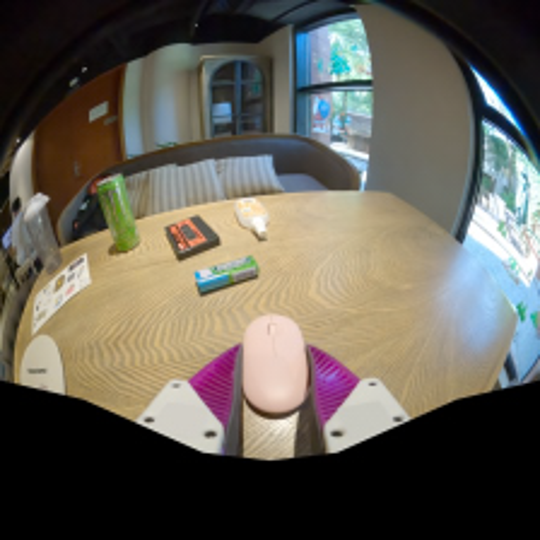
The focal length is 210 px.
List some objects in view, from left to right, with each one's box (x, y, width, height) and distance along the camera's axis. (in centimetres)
1. gray sofa: [55, 135, 304, 111]; 129.4 cm
2. green can: [96, 174, 44, 77]; 27.2 cm
3. striped pillow: [147, 159, 80, 56]; 98.6 cm
4. green toothpaste box: [195, 256, 63, 36]; 26.0 cm
5. striped pillow: [217, 154, 67, 44]; 105.1 cm
6. white plastic bottle: [234, 198, 36, 41]; 39.9 cm

